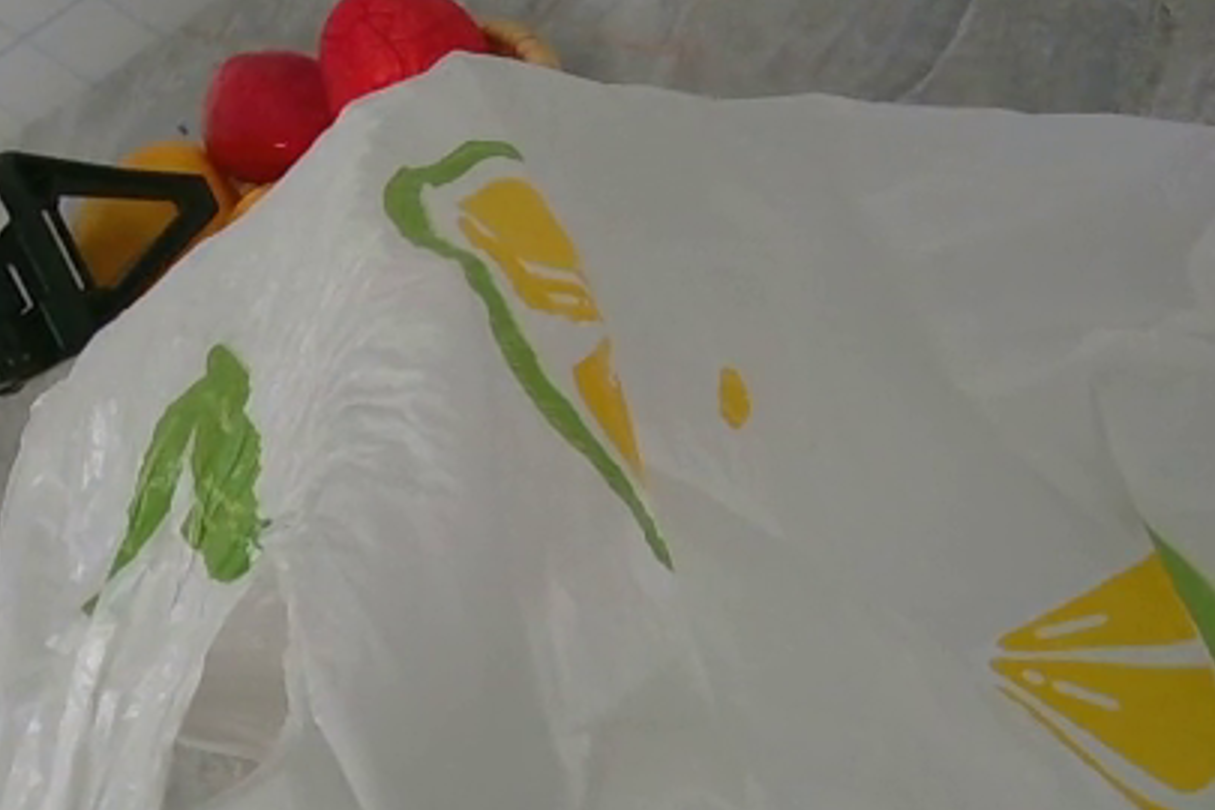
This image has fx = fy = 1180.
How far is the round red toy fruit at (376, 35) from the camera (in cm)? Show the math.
Actual size ≈ 5.0 cm
Edge pixels: (321, 57), (458, 4)
Apparent size = √((458 − 321)² + (57 − 4)²) = 147 px
Depth = focal length × actual size ÷ apparent size = 1180 × 5.0 ÷ 147 = 40.1 cm
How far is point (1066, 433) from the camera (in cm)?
23.7
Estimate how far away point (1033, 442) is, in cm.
23.8
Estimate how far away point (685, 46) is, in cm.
38.6
